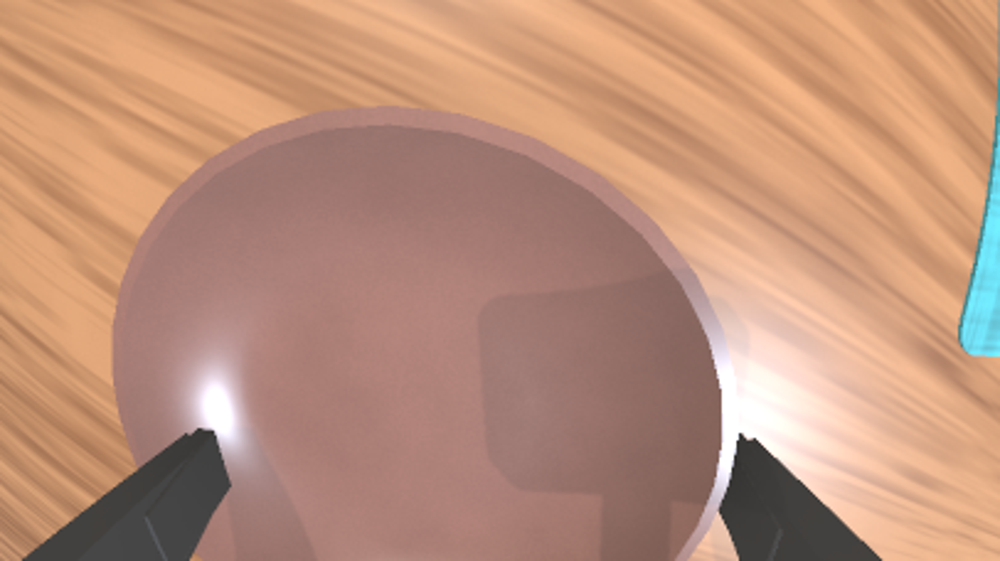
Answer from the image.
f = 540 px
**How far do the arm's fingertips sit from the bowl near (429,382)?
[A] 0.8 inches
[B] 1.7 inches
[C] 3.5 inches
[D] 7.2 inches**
A

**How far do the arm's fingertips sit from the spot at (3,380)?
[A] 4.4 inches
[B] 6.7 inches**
B

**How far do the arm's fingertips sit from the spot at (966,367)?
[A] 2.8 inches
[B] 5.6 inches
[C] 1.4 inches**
B

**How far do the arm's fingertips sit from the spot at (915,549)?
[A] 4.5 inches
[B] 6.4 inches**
B

